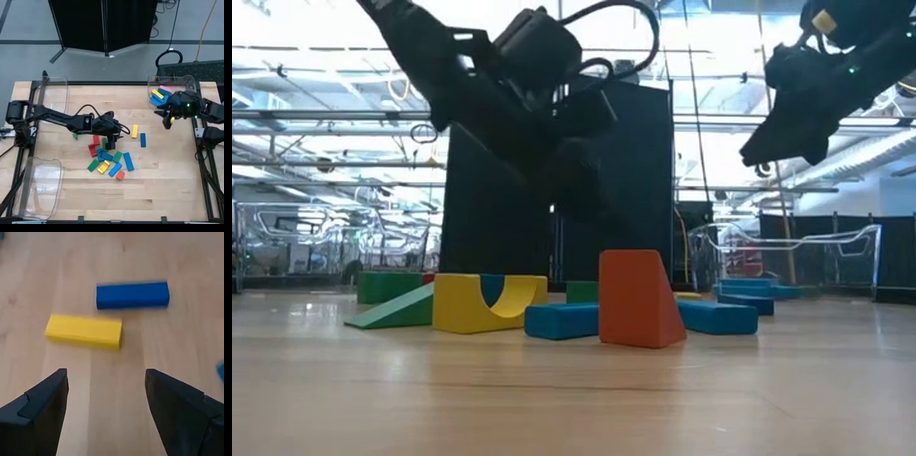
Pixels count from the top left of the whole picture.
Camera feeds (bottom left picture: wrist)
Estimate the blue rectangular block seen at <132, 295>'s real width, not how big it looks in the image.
1.0 inches
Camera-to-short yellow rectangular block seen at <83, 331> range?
7.4 inches
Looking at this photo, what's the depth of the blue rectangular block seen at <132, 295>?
7.8 inches
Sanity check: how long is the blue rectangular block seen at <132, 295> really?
2.8 inches
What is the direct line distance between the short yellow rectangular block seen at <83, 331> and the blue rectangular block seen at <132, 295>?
2.4 inches
